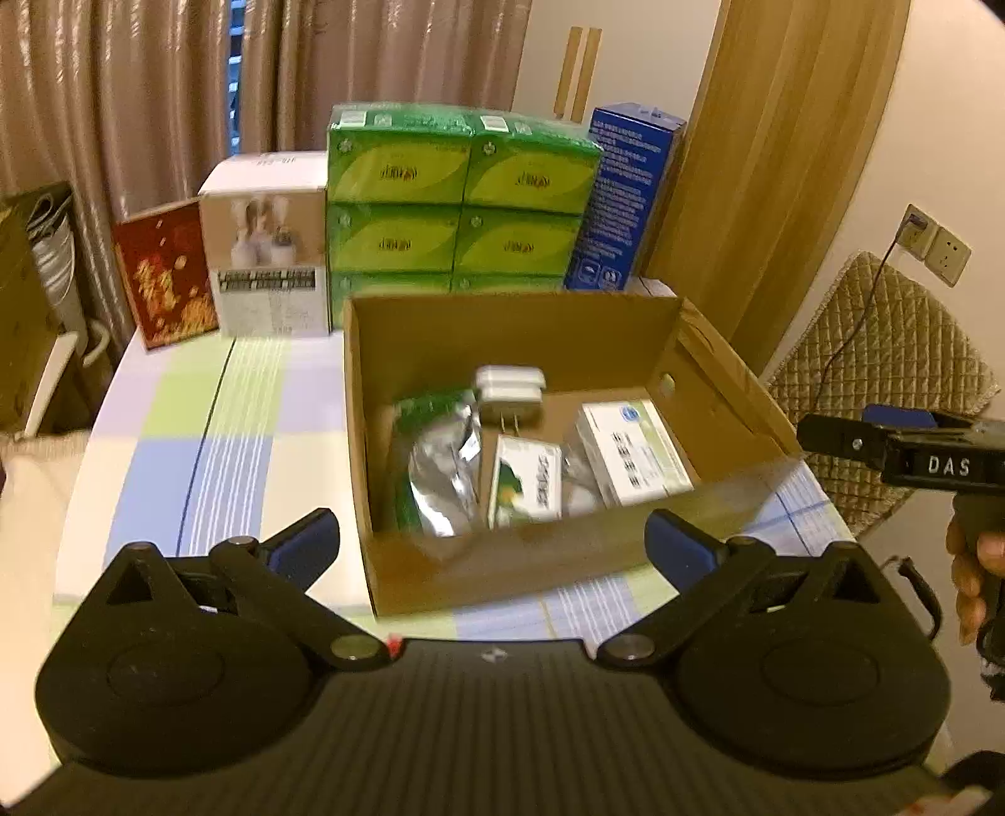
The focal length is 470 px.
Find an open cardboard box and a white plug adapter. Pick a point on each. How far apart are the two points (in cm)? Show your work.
Open cardboard box: at (502, 327), depth ≈ 42.1 cm
White plug adapter: at (509, 390), depth ≈ 41.9 cm
Offset across the image ≈ 5.7 cm
Depth offset = 42.1 − 41.9 = 0.2 cm
Straight-line distance = √(offset across the image² + depth offset²) = √(5.7² + 0.2²) = 5.7 cm
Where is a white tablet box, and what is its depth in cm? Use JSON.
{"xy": [635, 452], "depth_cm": 38.1}
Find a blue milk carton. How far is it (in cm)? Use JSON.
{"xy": [628, 194], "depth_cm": 47.1}
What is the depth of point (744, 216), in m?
0.704
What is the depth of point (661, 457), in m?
0.380
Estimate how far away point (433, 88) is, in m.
1.129
